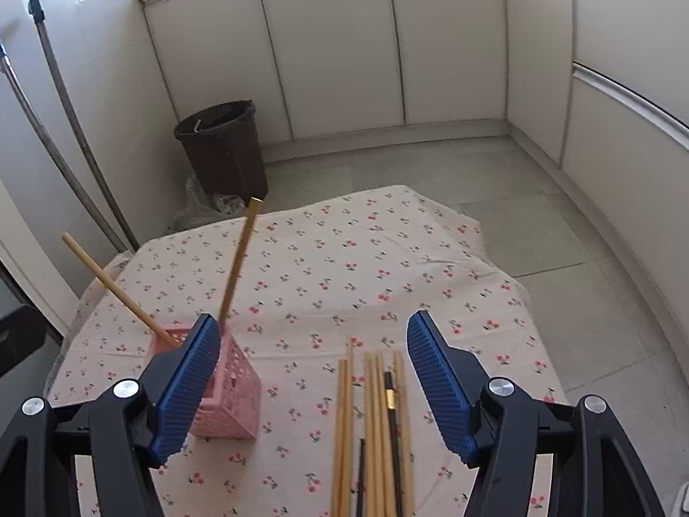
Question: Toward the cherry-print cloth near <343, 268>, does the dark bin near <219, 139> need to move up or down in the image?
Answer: down

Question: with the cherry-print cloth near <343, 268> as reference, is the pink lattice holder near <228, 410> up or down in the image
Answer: down

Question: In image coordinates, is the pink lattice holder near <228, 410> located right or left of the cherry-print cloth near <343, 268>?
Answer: left

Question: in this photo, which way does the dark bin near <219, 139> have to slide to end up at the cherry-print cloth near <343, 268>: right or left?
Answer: right

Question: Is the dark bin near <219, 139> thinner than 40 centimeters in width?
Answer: yes

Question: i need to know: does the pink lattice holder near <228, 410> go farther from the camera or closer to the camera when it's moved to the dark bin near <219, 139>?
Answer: farther

